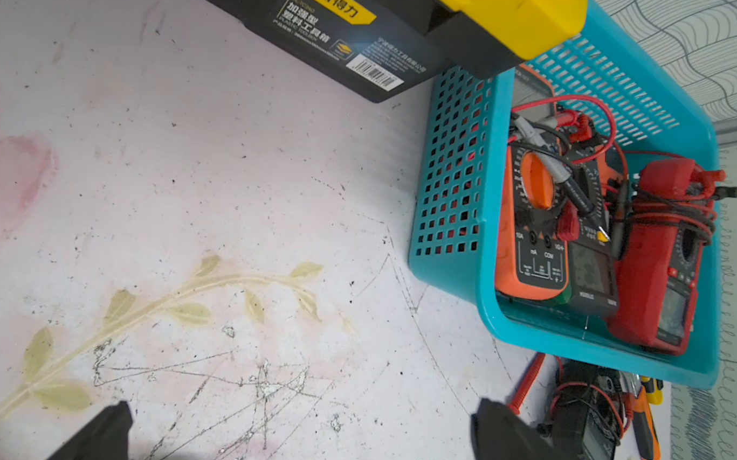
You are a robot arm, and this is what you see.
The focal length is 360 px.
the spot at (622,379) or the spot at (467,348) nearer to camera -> spot at (467,348)
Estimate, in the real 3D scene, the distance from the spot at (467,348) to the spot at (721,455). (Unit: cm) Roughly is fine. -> 53
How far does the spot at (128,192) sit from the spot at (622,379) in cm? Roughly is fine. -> 58
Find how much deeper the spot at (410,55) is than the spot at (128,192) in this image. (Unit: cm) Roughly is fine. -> 4
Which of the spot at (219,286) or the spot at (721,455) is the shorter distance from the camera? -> spot at (219,286)
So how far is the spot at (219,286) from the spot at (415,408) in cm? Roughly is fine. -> 20
